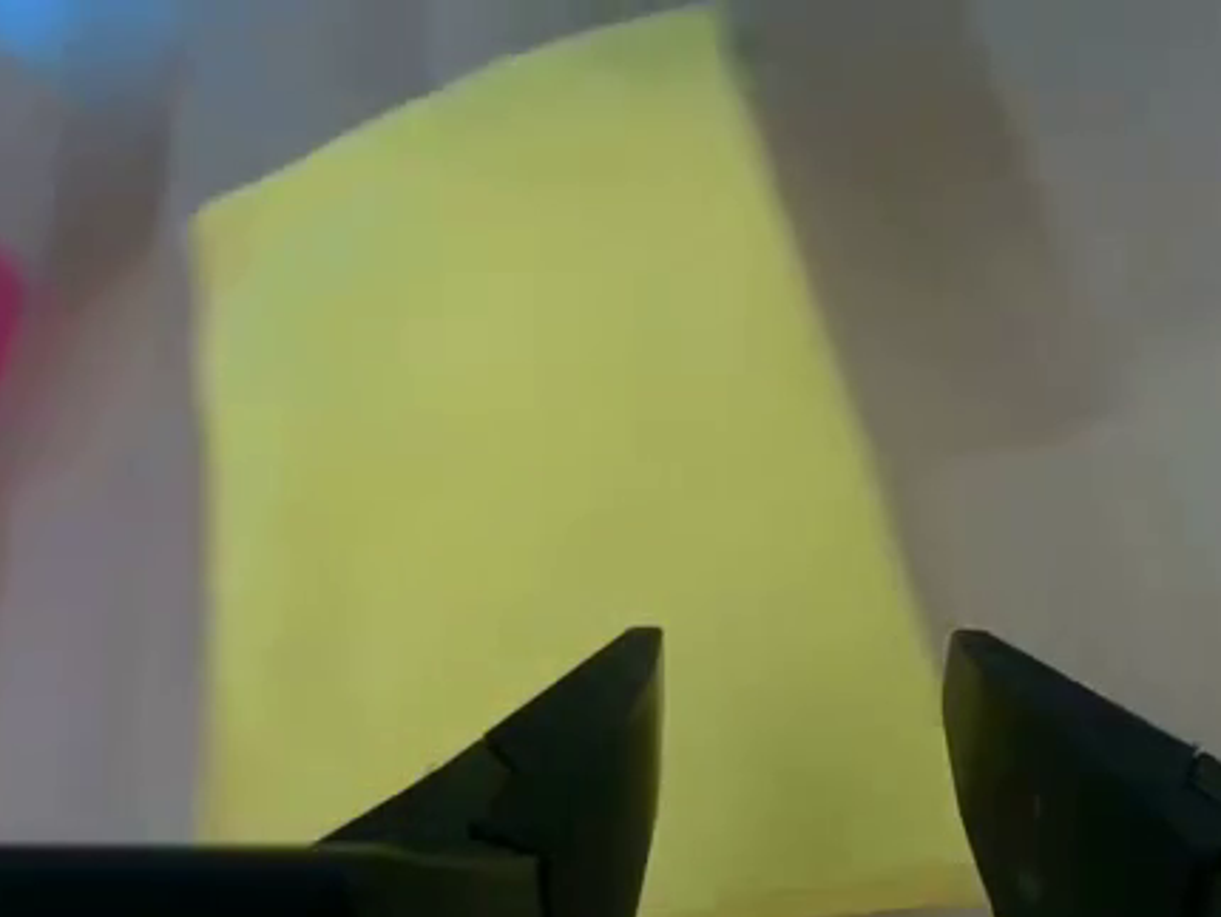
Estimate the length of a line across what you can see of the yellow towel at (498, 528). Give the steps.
Physical size ≈ 15.1 cm
Edge pixels: (214, 593), (865, 445)
Size in pixels = sqrt((865 - 214)^2 + (593 - 445)^2) = 668 px
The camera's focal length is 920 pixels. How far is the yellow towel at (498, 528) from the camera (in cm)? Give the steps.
Distance = focal length * physical size / size in pixels = 920 * 15.1 / 668 = 20.8 cm
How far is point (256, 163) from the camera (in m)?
0.274
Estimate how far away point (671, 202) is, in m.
0.217
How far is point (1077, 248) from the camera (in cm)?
18.8
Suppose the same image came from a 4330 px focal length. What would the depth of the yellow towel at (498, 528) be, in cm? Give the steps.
Distance = focal length * physical size / size in pixels = 4330 * 15.1 / 668 = 97.9 cm
